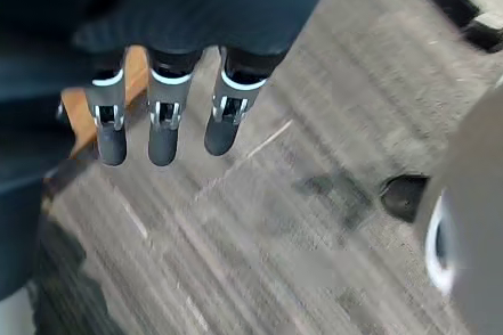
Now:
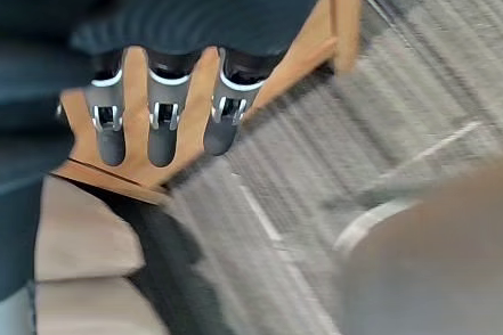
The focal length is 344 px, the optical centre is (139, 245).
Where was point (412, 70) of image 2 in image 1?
hidden
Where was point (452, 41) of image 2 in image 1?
hidden
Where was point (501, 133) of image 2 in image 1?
[308, 131]
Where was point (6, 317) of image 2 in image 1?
on the gripper
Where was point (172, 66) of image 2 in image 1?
on the gripper
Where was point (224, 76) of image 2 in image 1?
on the gripper
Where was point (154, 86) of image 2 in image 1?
on the gripper
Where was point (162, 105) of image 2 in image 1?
on the gripper
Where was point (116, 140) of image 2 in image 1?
on the gripper
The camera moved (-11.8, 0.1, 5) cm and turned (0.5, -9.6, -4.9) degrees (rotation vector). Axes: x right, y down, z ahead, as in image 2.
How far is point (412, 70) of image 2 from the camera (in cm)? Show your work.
Same point in image 1: hidden, so can't triangulate
Depth ≈ 52.6 cm
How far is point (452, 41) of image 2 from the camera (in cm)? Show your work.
Same point in image 1: hidden, so can't triangulate
Depth ≈ 50.5 cm
